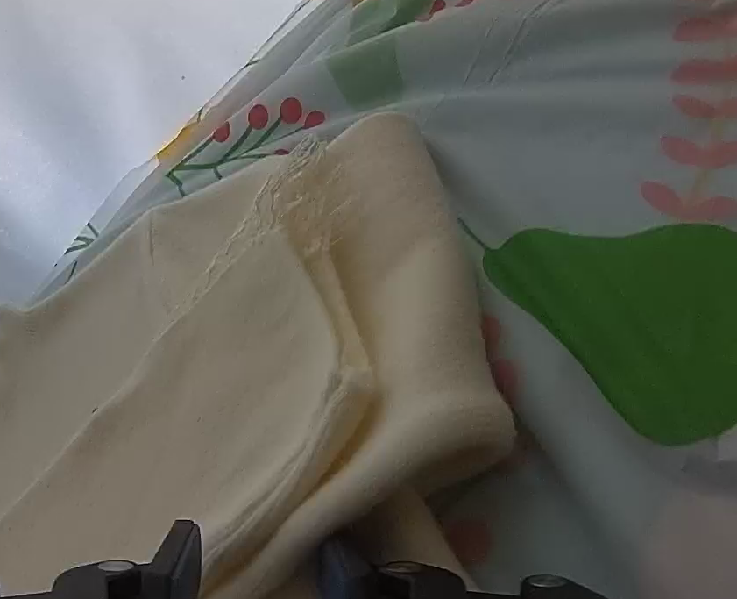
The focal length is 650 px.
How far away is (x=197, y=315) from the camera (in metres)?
0.205

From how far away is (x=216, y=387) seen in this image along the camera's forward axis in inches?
7.45

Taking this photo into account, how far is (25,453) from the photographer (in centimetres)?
26.8

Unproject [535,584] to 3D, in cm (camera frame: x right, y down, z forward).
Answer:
(2.6, 4.0, 8.7)

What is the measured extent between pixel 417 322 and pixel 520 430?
0.036 metres

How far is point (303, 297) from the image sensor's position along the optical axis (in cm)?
17.7

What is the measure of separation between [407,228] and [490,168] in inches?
1.59

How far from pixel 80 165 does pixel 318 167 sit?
0.253 metres

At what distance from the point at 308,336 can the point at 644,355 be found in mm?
86

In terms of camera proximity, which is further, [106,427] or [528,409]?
[106,427]

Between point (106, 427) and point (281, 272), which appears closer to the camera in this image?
point (281, 272)

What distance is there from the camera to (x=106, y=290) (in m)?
0.291

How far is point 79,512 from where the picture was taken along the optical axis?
0.652 feet

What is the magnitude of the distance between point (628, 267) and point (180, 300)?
0.536ft

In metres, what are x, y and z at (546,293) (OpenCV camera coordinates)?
(0.047, -0.002, 0.170)

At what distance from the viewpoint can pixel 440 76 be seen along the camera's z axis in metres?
0.231

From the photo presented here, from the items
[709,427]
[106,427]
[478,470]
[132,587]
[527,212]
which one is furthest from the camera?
[106,427]

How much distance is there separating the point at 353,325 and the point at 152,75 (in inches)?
11.58

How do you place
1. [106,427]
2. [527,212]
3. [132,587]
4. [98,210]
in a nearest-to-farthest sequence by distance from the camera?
[132,587] < [527,212] < [106,427] < [98,210]

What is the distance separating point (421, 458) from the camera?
0.447 feet

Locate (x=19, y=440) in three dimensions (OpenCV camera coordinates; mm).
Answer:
(-166, 65, 277)

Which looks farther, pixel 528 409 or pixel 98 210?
pixel 98 210

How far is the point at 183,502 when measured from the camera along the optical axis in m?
0.169
